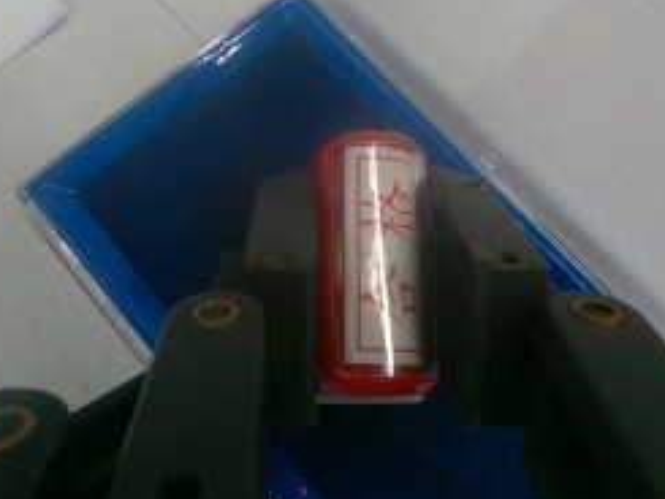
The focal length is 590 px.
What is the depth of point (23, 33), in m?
0.163
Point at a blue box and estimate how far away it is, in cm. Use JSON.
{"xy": [139, 202], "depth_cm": 13.5}
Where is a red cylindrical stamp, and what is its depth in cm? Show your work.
Position in the image: (370, 210)
Endpoints: (370, 131), (377, 396)
Span in pixels = sqrt((377 - 370)^2 + (396 - 131)^2) = 265 px
Actual span ≈ 4.1 cm
Distance = focal length * actual span / span in pixels = 590 * 4.1 / 265 = 9.1 cm
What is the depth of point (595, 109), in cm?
16.3
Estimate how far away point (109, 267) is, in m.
0.130
